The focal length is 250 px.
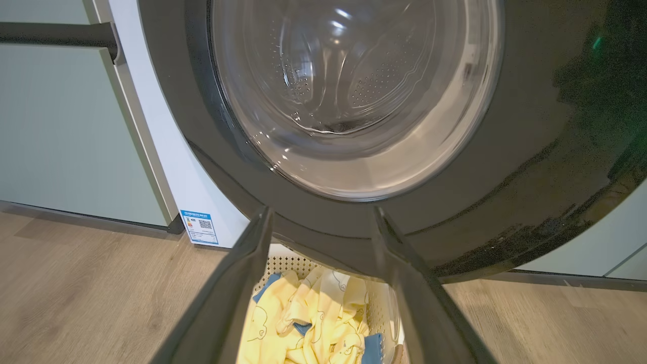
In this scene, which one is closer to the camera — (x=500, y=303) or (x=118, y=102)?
(x=118, y=102)

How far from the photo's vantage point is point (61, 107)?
0.39 metres

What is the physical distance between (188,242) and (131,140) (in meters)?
0.32

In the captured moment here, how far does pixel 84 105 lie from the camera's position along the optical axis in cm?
38.7

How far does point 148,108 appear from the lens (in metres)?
0.38

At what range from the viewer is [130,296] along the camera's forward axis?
0.53 meters

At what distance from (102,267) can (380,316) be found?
0.65 m

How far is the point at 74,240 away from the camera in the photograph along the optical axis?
0.63 m

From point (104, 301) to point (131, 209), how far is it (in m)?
0.20

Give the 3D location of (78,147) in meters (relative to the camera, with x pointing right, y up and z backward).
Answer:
(-0.453, 0.055, -0.444)

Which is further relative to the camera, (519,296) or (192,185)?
(519,296)

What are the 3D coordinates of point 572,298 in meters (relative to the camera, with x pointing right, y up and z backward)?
(0.657, -0.317, -0.614)

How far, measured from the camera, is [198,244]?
640mm

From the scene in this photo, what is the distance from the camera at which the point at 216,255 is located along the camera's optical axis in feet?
2.04

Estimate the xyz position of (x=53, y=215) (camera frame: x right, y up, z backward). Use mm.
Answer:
(-787, -111, -689)

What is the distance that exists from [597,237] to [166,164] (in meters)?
0.87

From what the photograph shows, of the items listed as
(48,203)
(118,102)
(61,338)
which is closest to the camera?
(118,102)

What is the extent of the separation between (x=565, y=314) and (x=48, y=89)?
3.818 feet

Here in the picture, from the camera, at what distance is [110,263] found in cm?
58.9

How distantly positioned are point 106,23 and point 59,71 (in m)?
0.12

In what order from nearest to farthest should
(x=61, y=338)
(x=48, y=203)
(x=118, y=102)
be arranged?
1. (x=118, y=102)
2. (x=61, y=338)
3. (x=48, y=203)

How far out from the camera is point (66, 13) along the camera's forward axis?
304 millimetres
